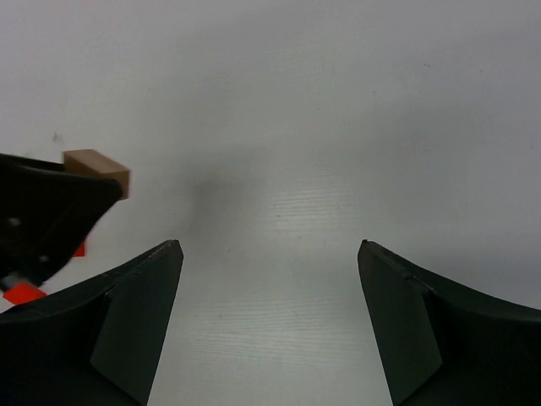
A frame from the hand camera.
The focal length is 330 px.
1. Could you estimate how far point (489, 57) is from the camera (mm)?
The depth is 299 mm.
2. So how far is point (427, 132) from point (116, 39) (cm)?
Around 37.5 cm.
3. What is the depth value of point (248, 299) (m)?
It's 0.338 m away.
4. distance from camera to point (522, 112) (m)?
I'd estimate 0.289 m.
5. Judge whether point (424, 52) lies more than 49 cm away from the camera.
No
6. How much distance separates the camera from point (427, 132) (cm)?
Roughly 30.8 cm.
